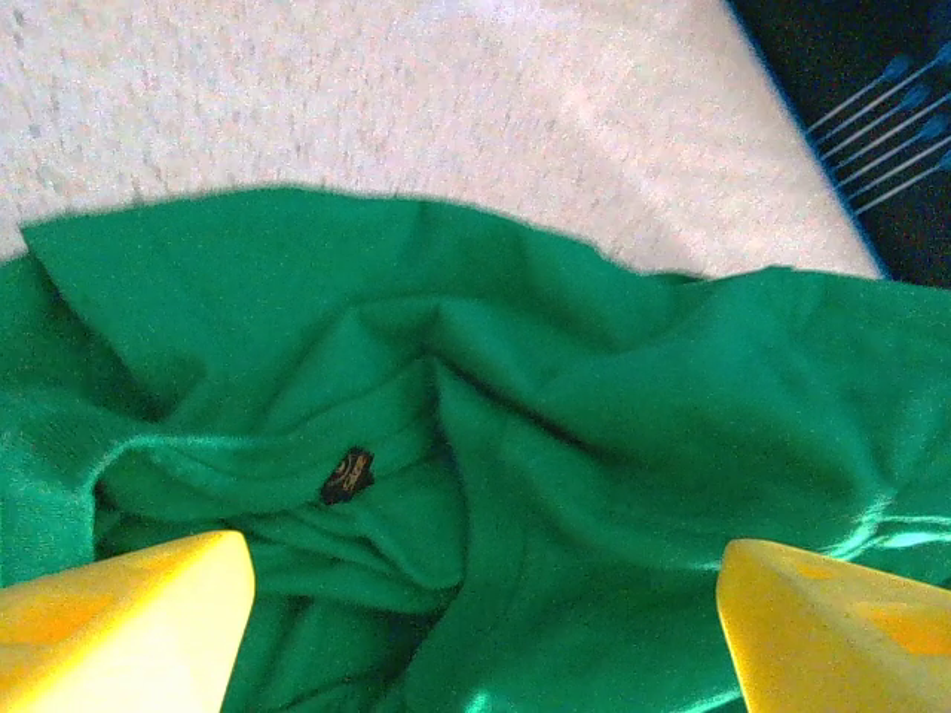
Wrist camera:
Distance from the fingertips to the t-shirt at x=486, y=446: 8.4 centimeters.
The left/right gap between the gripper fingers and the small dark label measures 3.9 centimeters left.
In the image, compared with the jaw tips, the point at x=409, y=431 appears higher.
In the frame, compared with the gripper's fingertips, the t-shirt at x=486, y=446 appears higher.
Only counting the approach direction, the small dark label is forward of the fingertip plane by 6.9 centimeters.
